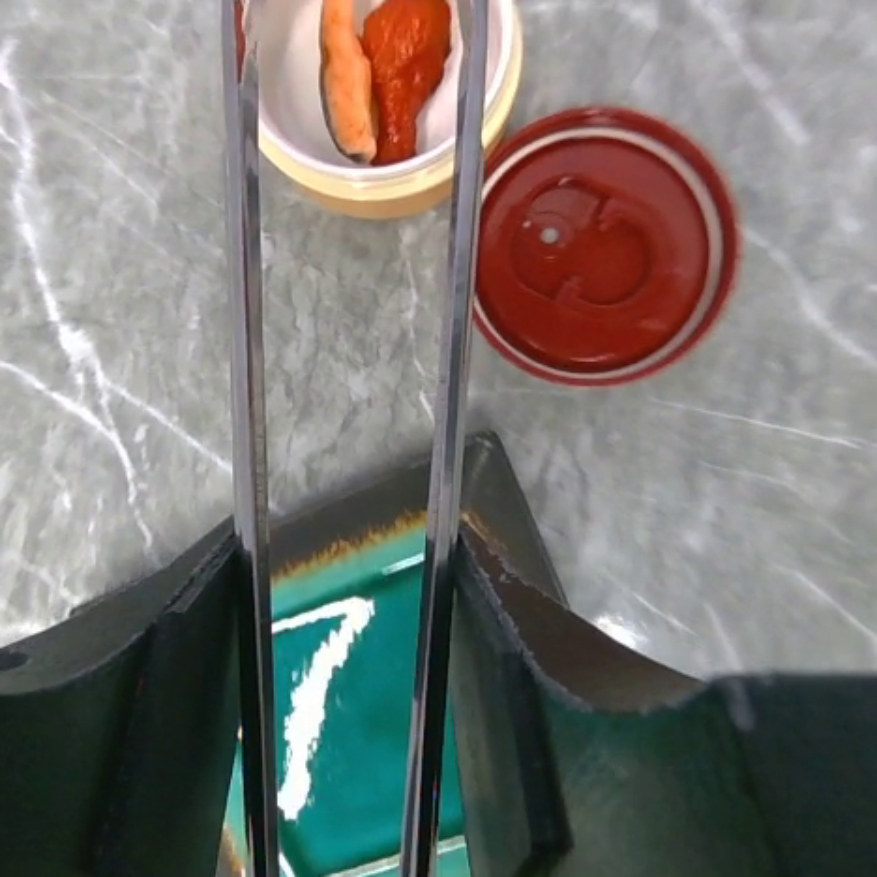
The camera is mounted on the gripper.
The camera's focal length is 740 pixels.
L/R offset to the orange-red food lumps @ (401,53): Right 12 mm
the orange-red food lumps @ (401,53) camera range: 293 mm
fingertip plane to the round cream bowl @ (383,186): 178 mm
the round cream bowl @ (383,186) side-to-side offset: Right 5 mm
